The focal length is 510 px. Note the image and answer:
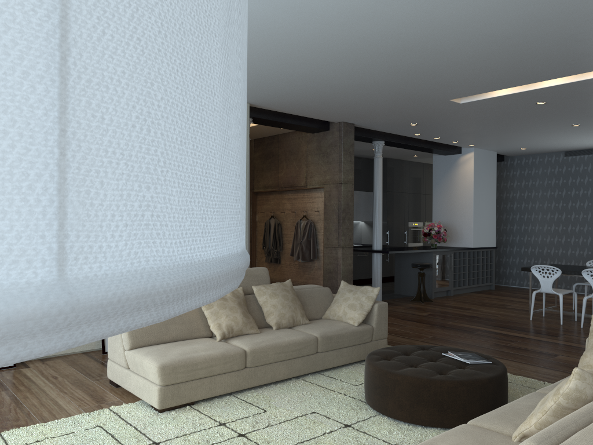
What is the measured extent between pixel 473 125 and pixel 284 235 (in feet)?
12.1

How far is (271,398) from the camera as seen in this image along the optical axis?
401 cm

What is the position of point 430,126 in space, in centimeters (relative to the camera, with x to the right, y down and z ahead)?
(217, -156, 831)

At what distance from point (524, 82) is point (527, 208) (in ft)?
21.3

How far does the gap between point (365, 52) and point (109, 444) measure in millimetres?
3824

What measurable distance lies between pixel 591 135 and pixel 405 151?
3.57m

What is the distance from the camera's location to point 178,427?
3.43 m

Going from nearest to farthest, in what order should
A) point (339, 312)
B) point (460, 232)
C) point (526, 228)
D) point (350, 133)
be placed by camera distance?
point (339, 312) → point (350, 133) → point (460, 232) → point (526, 228)

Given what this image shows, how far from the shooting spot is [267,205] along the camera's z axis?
963cm

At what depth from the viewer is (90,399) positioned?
4.02m

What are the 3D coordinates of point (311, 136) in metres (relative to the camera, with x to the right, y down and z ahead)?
(0.25, -1.44, 8.57)

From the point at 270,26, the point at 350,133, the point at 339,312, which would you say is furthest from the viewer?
the point at 350,133

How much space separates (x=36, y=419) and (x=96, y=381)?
87 cm

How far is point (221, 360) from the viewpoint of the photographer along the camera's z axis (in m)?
3.99

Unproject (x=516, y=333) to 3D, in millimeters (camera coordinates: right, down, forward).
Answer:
(2855, 1437, 6655)

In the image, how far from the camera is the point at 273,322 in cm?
483

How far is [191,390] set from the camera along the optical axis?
151 inches

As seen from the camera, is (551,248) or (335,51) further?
(551,248)

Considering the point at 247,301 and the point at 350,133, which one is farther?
the point at 350,133

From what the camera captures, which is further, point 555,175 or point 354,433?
point 555,175

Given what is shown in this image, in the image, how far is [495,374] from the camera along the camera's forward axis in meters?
3.60

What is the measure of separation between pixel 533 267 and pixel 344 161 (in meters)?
3.21

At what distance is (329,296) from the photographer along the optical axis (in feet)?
18.4
